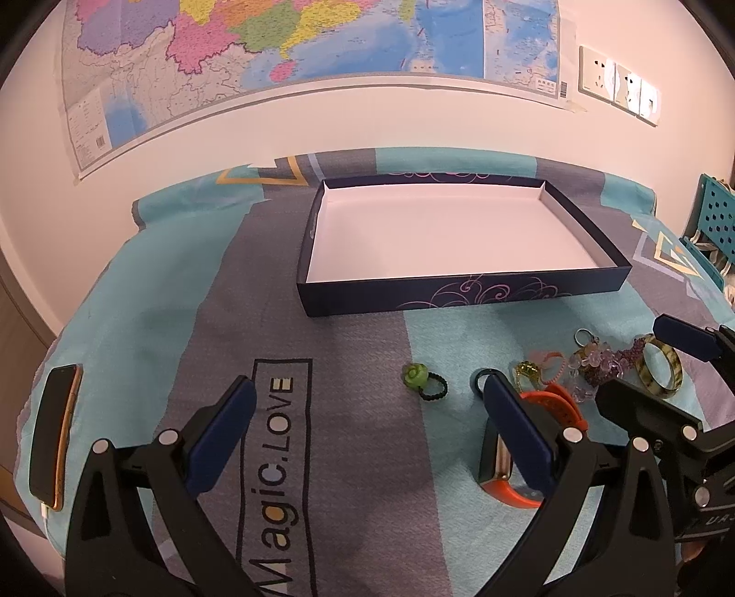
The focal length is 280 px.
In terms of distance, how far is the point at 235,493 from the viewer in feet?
0.364

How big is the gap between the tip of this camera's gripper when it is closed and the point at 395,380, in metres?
0.039

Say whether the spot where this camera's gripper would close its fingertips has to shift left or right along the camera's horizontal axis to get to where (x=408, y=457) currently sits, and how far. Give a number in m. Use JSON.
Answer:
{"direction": "right", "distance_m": 0.020}

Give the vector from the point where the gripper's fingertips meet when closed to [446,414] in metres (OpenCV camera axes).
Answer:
(0.043, 0.032, 0.014)

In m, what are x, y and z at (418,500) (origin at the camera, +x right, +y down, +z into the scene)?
(0.024, 0.100, 0.111)

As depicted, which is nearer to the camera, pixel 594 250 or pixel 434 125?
pixel 594 250

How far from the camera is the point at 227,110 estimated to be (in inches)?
12.03

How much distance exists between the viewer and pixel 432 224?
278mm

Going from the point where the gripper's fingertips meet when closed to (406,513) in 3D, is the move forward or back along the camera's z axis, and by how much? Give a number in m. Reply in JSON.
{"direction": "back", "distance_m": 0.024}

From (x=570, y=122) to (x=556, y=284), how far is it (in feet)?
1.160

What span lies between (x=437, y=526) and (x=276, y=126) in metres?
0.453

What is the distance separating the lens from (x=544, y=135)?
1.089 ft

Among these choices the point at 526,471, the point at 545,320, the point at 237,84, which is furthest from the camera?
the point at 237,84

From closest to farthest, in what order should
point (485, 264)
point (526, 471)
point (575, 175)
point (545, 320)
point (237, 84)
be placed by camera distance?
point (526, 471), point (545, 320), point (485, 264), point (237, 84), point (575, 175)

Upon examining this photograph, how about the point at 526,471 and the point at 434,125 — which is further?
the point at 434,125

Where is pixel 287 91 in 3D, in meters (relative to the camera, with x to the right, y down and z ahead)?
(-0.112, -0.280, 0.299)

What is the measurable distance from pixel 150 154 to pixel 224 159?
15.6 cm

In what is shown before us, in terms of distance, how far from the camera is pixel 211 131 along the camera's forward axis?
1.059 ft

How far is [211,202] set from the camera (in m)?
0.374

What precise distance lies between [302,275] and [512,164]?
1.186 ft

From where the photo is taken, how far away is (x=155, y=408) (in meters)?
0.144

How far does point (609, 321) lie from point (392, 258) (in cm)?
20.4

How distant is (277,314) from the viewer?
204mm

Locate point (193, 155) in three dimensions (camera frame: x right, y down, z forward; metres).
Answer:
(-0.280, -0.224, 0.344)

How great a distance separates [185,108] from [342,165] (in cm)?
27.3

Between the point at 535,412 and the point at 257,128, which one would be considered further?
the point at 257,128

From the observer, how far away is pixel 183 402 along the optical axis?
150 mm
